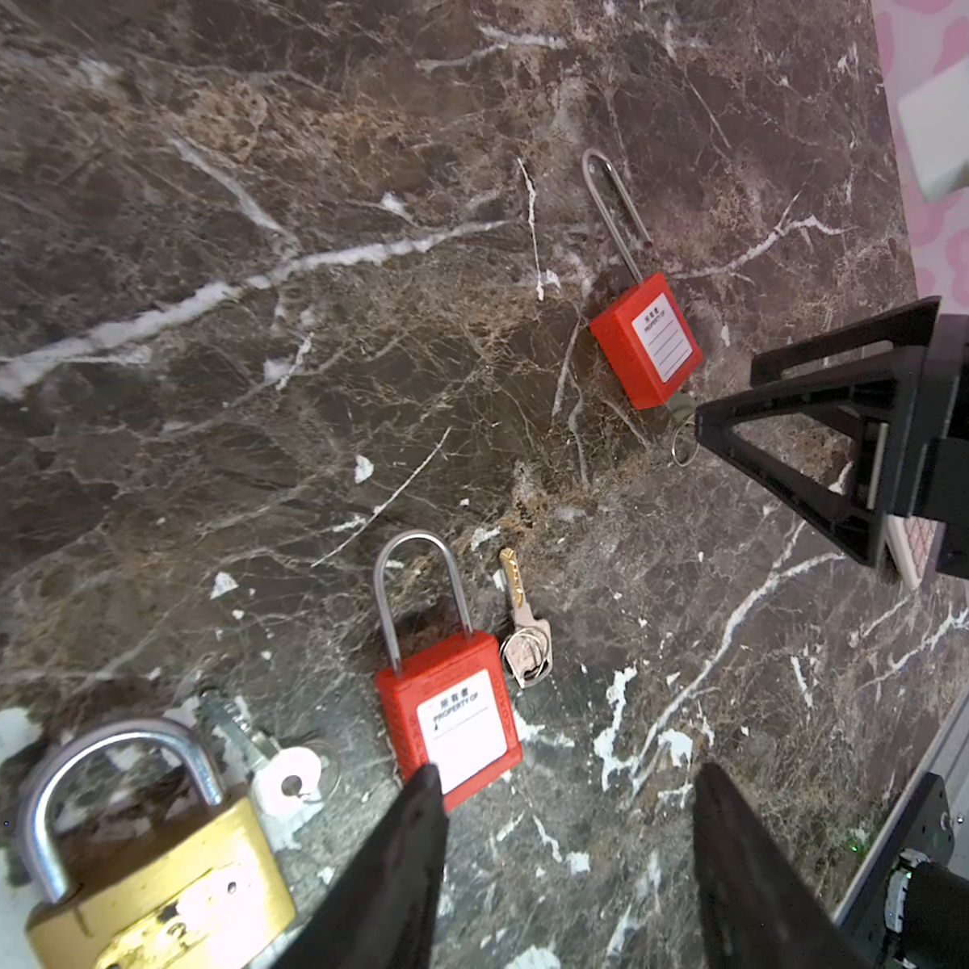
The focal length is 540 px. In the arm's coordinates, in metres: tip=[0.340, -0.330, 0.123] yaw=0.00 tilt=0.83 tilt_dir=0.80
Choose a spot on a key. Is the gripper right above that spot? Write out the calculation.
Key: pixel (530, 643)
Spot straight below the gripper: (355, 671)
Gap right in the image ≈ 0.067 m
Gap up in the image ≈ 0.001 m
Image right, in the arm's axes = (cos(yaw), sin(yaw)) = (cos(0.00), sin(0.00)) = (1.000, 0.000)
Image up, in the arm's axes = (-sin(yaw), cos(yaw)) = (0.000, 1.000)
Move = gap right · image right + gap up · image up = 0.067 · (1.000, 0.000) + 0.001 · (0.000, 1.000) = (0.067, 0.001) m
New position = tip + move = (0.340, -0.330) + (0.067, 0.001) = (0.407, -0.329) m
Length of the move = √(0.067² + 0.001²) = 0.067 m
Lined up (within 0.02 m)? 0.067 ≥ 0.02, so no
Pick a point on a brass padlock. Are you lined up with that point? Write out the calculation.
Brass padlock: pixel (190, 903)
Spot straight below the gripper: (355, 671)
Gap right in the image ≈ -0.045 m
Gap up in the image ≈ -0.047 m
Image right, in the arm's axes = (cos(yaw), sin(yaw)) = (cos(0.00), sin(0.00)) = (1.000, 0.000)
Image up, in the arm's axes = (-sin(yaw), cos(yaw)) = (0.000, 1.000)
Move = gap right · image right + gap up · image up = -0.045 · (1.000, 0.000) + (-0.047) · (0.000, 1.000) = (-0.045, -0.047) m
New position = tip + move = (0.340, -0.330) + (-0.045, -0.047) = (0.295, -0.377) m
Length of the move = √((-0.045)² + (-0.047)²) = 0.065 m
Lined up (within 0.02 m)? 0.065 ≥ 0.02, so no
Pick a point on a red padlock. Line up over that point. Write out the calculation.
Red padlock: pixel (443, 691)
Spot straight below the gripper: (355, 671)
Gap right in the image ≈ 0.022 m
Gap up in the image ≈ -0.006 m
Image right, in the arm's axes = (cos(yaw), sin(yaw)) = (cos(0.00), sin(0.00)) = (1.000, 0.000)
Image up, in the arm's axes = (-sin(yaw), cos(yaw)) = (0.000, 1.000)
Move = gap right · image right + gap up · image up = 0.022 · (1.000, 0.000) + (-0.006) · (0.000, 1.000) = (0.022, -0.006) m
New position = tip + move = (0.340, -0.330) + (0.022, -0.006) = (0.362, -0.336) m
Length of the move = √(0.022² + (-0.006)²) = 0.023 m
Lined up before moving (within 0.02 m)? 0.023 ≥ 0.02, so no
